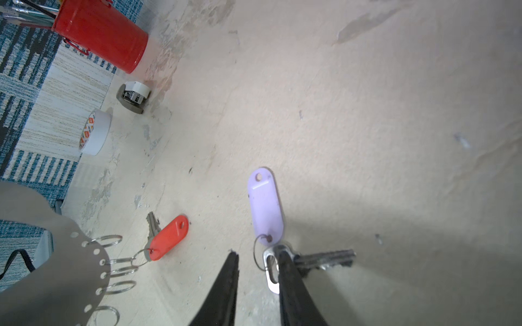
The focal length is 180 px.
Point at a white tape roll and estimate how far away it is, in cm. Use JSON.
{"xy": [95, 133], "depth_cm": 36.3}
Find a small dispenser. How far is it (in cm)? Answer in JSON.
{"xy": [134, 96], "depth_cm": 28.0}
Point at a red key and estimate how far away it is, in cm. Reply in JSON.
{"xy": [169, 238], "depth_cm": 16.3}
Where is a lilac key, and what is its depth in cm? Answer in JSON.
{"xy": [265, 206], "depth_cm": 12.6}
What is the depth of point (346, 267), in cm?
9.2
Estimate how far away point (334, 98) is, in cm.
11.7
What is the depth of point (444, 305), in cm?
7.1
